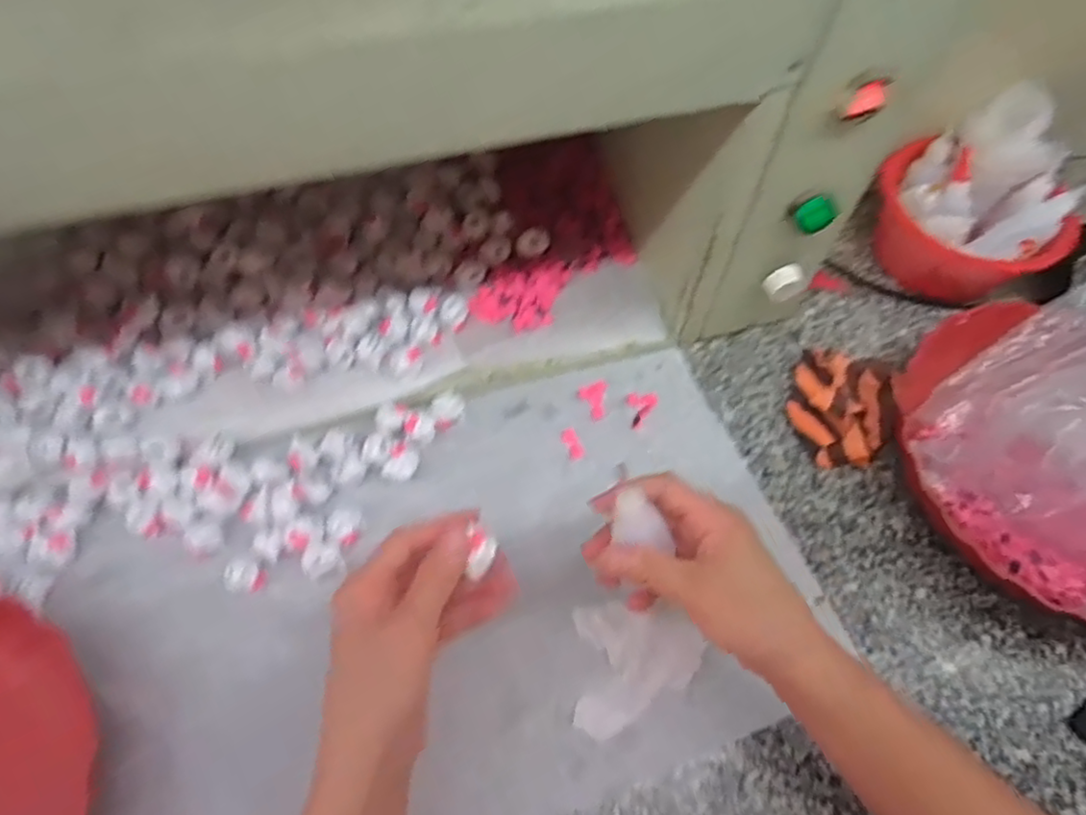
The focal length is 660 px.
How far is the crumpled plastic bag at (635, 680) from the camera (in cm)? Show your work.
Edge pixels: (610, 601), (610, 738)
Actual size ≈ 8.7 cm
Apparent size = 738 − 601 = 137 px
Depth = focal length × actual size ÷ apparent size = 660 × 8.7 ÷ 137 = 41.9 cm
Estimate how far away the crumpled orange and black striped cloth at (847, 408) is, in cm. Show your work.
Edge pixels: (830, 349), (830, 469)
Actual size ≈ 9.2 cm
Apparent size = 469 − 349 = 120 px
Depth = focal length × actual size ÷ apparent size = 660 × 9.2 ÷ 120 = 50.6 cm
